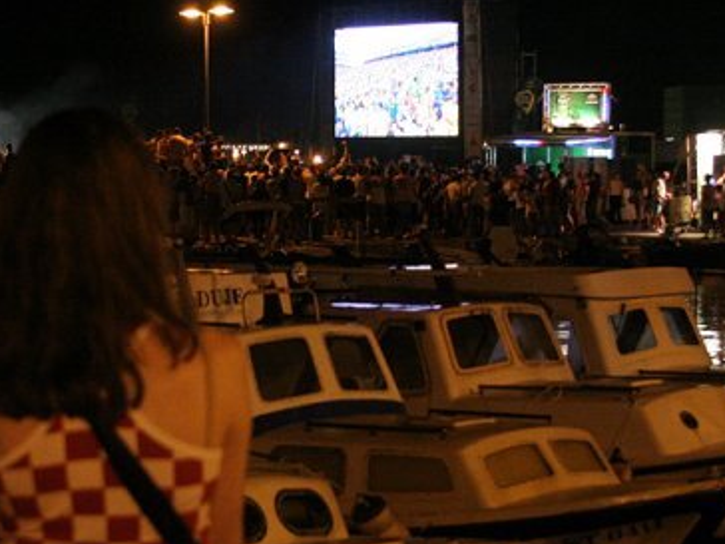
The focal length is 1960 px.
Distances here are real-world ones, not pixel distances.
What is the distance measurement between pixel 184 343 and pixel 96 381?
173 millimetres

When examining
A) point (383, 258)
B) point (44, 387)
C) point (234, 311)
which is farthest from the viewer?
point (383, 258)

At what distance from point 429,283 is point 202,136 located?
25.7m

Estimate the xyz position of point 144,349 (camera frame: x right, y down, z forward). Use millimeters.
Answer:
(-352, 125, 3161)

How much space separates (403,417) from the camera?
46.4ft

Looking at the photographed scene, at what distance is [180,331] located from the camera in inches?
126

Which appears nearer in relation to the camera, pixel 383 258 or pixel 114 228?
pixel 114 228

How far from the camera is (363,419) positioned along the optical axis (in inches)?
546

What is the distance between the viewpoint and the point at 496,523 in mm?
12487

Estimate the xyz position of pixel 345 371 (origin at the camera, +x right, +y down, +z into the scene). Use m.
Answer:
(-0.12, 0.73, 14.29)

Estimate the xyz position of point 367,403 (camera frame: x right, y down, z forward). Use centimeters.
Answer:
(4, 94, 1402)

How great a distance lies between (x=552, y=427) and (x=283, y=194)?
25.9m

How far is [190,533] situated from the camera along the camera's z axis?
10.3 ft

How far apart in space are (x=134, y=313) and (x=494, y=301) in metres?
14.2

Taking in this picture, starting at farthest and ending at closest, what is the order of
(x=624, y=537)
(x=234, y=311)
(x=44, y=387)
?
1. (x=234, y=311)
2. (x=624, y=537)
3. (x=44, y=387)

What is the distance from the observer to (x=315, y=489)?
11.7 meters

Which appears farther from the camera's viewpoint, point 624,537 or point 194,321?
point 624,537

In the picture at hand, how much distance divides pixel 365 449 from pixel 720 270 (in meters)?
35.8

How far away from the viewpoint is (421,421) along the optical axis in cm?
1394

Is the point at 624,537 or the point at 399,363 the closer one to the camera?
the point at 624,537

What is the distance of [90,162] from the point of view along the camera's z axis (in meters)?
3.18

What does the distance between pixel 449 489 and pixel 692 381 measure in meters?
4.32

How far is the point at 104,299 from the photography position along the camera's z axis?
3.14 m
